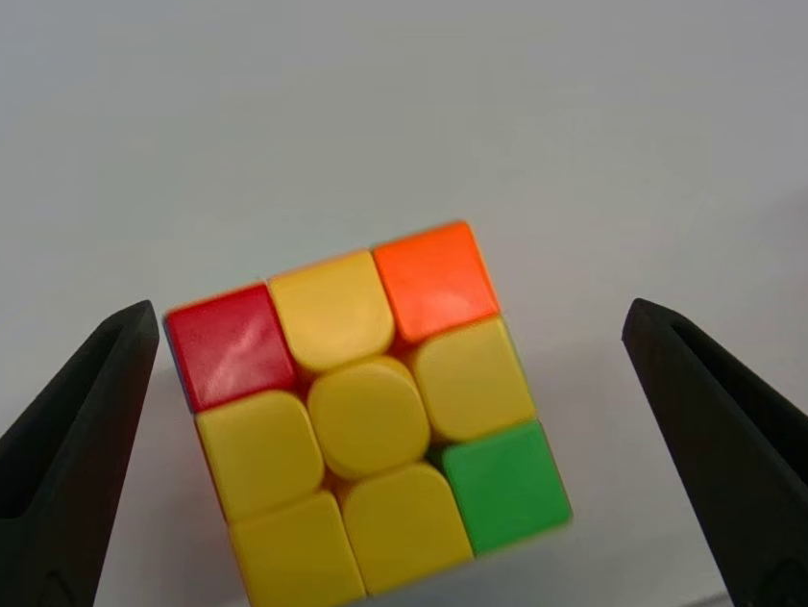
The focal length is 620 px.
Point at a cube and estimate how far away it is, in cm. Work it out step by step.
Position in the image: (349, 366)
Edges: (311, 265), (418, 579)
Apparent size = √((418 - 311)² + (579 - 265)²) = 332 px
Physical size ≈ 5.5 cm
Depth = focal length · physical size / apparent size = 620 · 5.5 / 332 = 10.3 cm
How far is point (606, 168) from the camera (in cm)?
17.6
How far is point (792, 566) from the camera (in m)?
0.076
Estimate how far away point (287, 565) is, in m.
0.099
